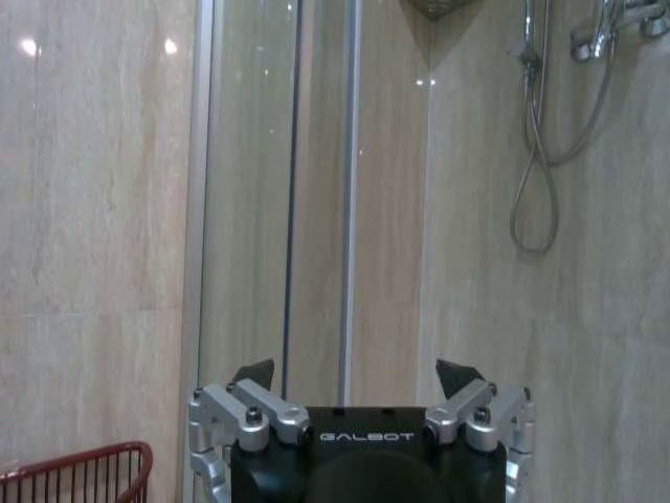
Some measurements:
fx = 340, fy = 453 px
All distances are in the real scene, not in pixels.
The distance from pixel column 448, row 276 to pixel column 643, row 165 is 0.576 metres.
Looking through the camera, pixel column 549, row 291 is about 0.981 metres away.
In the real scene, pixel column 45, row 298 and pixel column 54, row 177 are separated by 0.169 metres, point to point.
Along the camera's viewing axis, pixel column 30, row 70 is 0.612 metres out.
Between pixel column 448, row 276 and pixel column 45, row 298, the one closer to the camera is pixel column 45, row 298.
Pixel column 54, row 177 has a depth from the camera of 0.636 metres.
